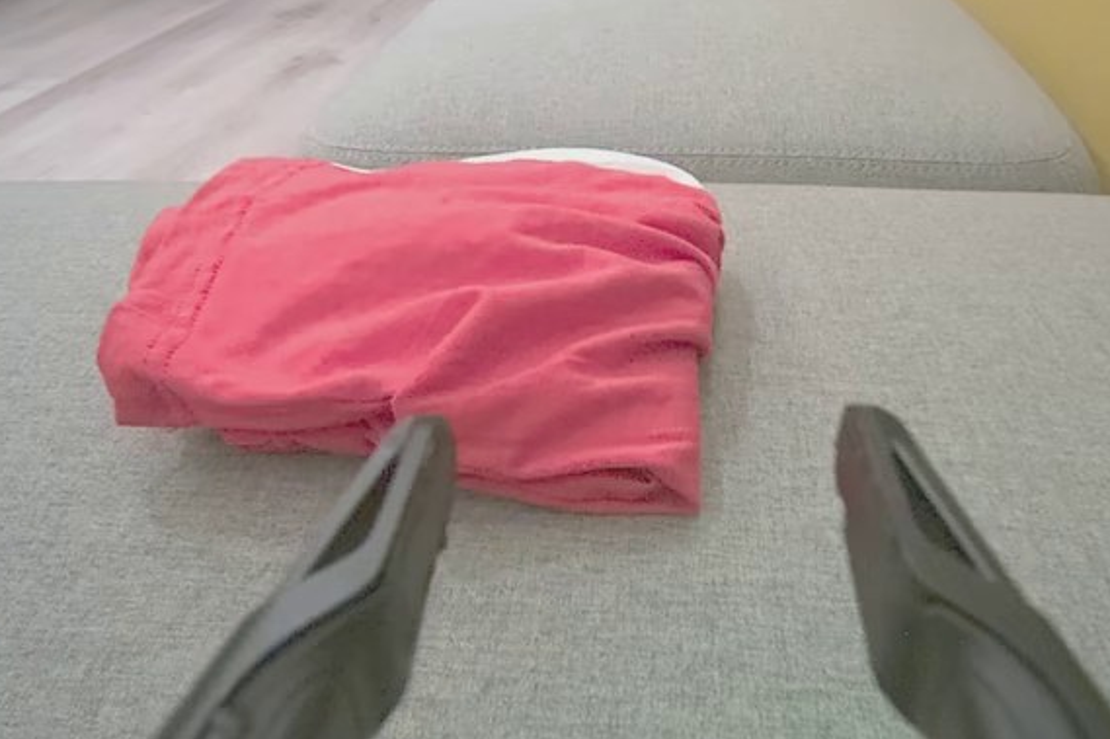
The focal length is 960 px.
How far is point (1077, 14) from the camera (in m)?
0.733
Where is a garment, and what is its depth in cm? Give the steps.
Location: (478, 293)
Opposite edges: (128, 286), (704, 350)
Size in pixels = sqrt((704 - 128)^2 + (350 - 286)^2) = 580 px
Real size ≈ 15.9 cm
Distance = focal length * real size / size in pixels = 960 * 15.9 / 580 = 26.3 cm
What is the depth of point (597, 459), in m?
0.230
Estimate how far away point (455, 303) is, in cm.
24.3
